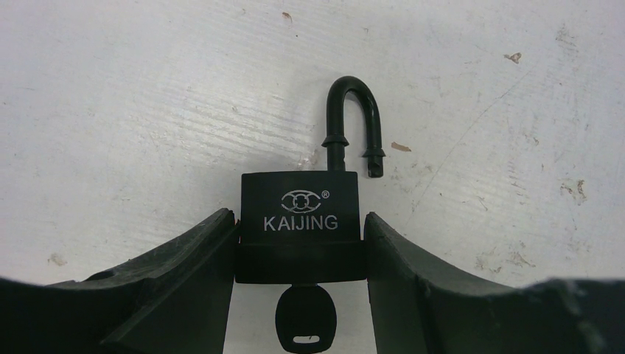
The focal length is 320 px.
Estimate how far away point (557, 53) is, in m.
0.198
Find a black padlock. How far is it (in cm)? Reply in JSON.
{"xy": [300, 214], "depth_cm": 13.5}
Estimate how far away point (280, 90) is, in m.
0.175
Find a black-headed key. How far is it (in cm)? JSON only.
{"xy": [305, 318], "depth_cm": 13.6}
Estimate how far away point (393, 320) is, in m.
0.084
